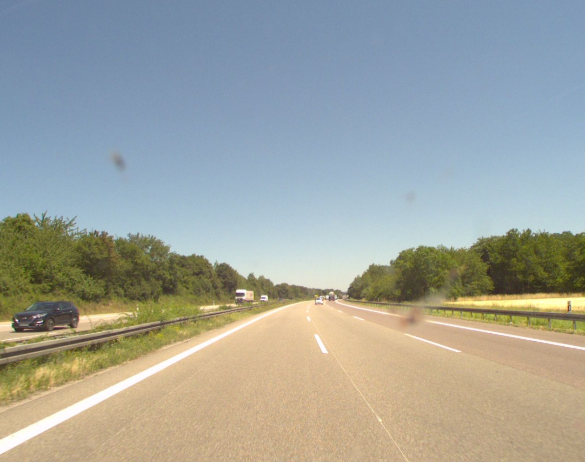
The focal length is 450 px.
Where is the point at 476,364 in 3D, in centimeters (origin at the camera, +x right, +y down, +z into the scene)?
(421, 301, 993)

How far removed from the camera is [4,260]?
48.0 meters

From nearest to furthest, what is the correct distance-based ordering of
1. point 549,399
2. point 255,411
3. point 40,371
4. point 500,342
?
1. point 255,411
2. point 549,399
3. point 40,371
4. point 500,342

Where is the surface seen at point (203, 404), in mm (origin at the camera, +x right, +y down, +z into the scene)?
(-1302, 2517, 6384)

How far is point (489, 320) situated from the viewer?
89.7 feet

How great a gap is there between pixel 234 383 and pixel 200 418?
224 centimetres

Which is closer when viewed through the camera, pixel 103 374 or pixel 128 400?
pixel 128 400

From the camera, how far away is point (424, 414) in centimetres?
560

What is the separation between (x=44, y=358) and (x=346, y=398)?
7.12 m

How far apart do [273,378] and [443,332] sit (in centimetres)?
1308

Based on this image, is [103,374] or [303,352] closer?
[103,374]

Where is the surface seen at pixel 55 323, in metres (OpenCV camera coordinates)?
(-13.40, 5.18, 25.25)

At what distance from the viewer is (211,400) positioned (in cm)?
661

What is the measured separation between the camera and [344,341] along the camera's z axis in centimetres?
1561

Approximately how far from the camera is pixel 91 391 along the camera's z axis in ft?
24.1

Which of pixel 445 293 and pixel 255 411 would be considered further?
pixel 445 293

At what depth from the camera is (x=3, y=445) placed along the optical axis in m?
4.60

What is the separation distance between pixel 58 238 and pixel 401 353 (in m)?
59.5

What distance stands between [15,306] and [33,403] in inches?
1704

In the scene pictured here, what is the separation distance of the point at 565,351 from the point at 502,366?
4.23m

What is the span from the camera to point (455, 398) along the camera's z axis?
6.53m

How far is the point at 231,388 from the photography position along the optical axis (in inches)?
296

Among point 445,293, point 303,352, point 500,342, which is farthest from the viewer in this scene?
point 445,293
